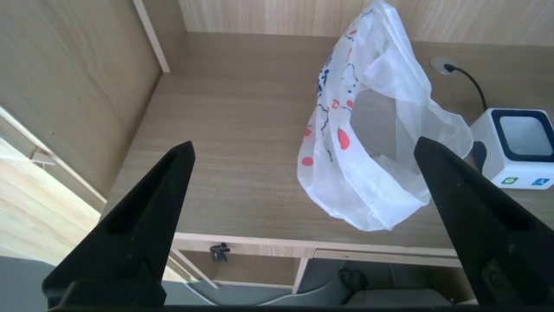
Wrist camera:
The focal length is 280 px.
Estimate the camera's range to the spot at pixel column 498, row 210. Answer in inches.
3 inches.
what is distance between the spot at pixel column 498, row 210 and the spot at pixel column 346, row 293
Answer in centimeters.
103 centimeters.
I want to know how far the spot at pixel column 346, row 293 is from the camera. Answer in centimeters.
99 centimeters.
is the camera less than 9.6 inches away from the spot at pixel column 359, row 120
No.
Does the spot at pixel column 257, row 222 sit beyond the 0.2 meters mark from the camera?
Yes.
